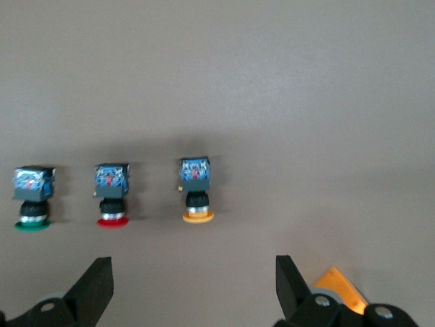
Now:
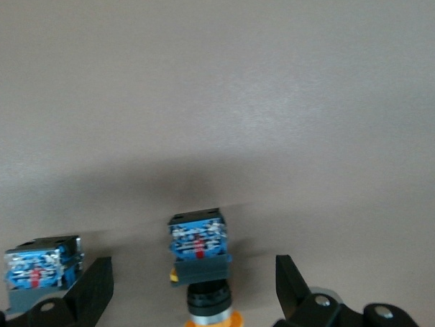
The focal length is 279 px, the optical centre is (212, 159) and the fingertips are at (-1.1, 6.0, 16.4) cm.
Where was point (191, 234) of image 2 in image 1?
[191, 165]
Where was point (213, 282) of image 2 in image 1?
[200, 191]
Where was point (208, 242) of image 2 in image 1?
[199, 171]
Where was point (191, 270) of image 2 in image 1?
[189, 185]
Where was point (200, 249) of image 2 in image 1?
[195, 174]
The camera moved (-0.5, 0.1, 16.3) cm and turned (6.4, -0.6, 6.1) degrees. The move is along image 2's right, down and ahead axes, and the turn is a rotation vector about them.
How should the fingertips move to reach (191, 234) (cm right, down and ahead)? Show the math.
Match in image 1: (191, 165)
Lens distortion: small
Corrected for the turn = (191, 165) rotated by (-6.4, 0.6, -6.1) degrees = (196, 198)
Disparity in y = 198 - 234 = -36 px
Pixels from centre = 198 - 159 = 39 px
Depth = (focal length · move down - pixels from centre · move ahead) / disparity = (279 · 0.1 - 39 · 16.3) / (-36) = (27.9 - 635.7) / (-36) = -607.8 / (-36) = 16.9 cm
Right of the camera = (x - centre x) · depth / focal length = (191 - 212) · 16.9 / 279 = -1.3 cm
Down from the camera = (y - centre y) · depth / focal length = (234 - 159) · 16.9 / 279 = 4.5 cm
Offset = (right, down, depth) - fingertips = (-1.3, 4.5, 16.9) - (-1.1, 6.0, 16.4) = (-0.2, -1.5, 0.5) cm
Would closing now pinch that exact spot? maybe
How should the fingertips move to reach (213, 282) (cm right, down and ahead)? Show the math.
Match in image 1: (200, 191)
Lens distortion: small
Corrected for the turn = (200, 191) rotated by (-6.4, 0.6, -6.1) degrees = (208, 224)
Disparity in y = 224 - 282 = -58 px
Pixels from centre = 224 - 159 = 65 px
Depth = (focal length · move down - pixels from centre · move ahead) / disparity = (279 · 0.1 - 65 · 16.3) / (-58) = (27.9 - 1059.5) / (-58) = -1031.6 / (-58) = 17.8 cm
Right of the camera = (x - centre x) · depth / focal length = (213 - 212) · 17.8 / 279 = 0.1 cm
Down from the camera = (y - centre y) · depth / focal length = (282 - 159) · 17.8 / 279 = 7.8 cm
Offset = (right, down, depth) - fingertips = (0.1, 7.8, 17.8) - (-1.1, 6.0, 16.4) = (1.2, 1.8, 1.4) cm
Would closing now pinch that exact spot? no
